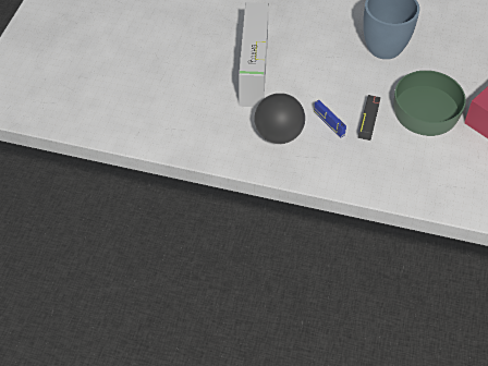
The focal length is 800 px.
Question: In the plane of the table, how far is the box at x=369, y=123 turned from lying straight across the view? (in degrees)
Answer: 74

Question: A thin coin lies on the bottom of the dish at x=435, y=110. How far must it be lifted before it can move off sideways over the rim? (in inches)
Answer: 1.1

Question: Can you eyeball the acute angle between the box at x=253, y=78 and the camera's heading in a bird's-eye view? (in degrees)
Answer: 4

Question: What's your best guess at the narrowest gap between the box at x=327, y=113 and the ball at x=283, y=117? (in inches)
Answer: 1.2

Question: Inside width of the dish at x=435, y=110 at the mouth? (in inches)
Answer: 3.6

